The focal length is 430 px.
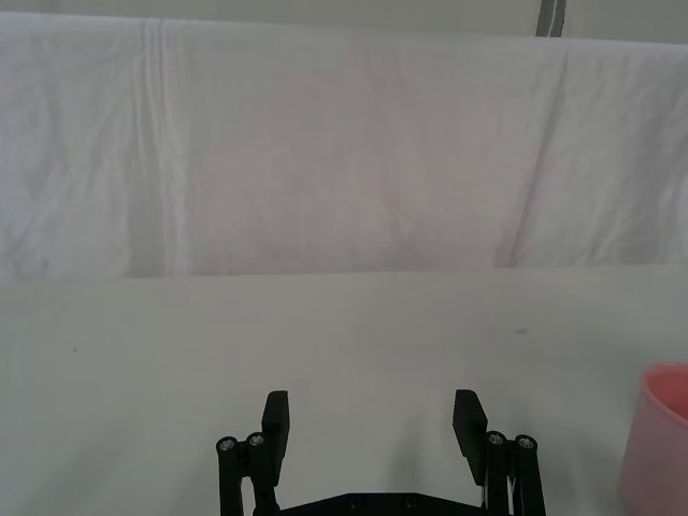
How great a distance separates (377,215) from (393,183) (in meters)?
0.051

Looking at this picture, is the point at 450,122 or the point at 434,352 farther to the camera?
the point at 450,122

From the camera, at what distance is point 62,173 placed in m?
0.526

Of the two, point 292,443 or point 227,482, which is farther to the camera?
point 292,443

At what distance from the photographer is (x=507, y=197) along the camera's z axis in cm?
62.1

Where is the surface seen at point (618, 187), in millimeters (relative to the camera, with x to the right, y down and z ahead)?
(409, -107, 638)

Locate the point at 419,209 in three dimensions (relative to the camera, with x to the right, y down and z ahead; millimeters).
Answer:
(103, -70, 610)

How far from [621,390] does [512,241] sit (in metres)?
0.308

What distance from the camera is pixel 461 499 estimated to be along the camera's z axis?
28.8 centimetres

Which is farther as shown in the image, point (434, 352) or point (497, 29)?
point (497, 29)

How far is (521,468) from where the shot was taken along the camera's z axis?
14.0 centimetres

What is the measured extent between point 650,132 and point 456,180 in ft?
0.952

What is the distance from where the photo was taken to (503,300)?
526mm

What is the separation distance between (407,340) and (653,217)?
0.498 m

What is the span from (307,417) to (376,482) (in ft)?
0.254

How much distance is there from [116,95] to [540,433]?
0.562 meters

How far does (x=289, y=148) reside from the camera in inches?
21.55

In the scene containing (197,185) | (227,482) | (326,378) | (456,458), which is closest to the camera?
(227,482)

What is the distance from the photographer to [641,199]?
650 mm

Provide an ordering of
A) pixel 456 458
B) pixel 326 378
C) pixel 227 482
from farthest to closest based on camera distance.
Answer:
pixel 326 378 > pixel 456 458 > pixel 227 482

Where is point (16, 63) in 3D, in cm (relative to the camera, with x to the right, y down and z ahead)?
(-36.6, -21.5, 46.7)

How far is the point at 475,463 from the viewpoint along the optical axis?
0.513ft

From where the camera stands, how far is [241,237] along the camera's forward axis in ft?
1.952
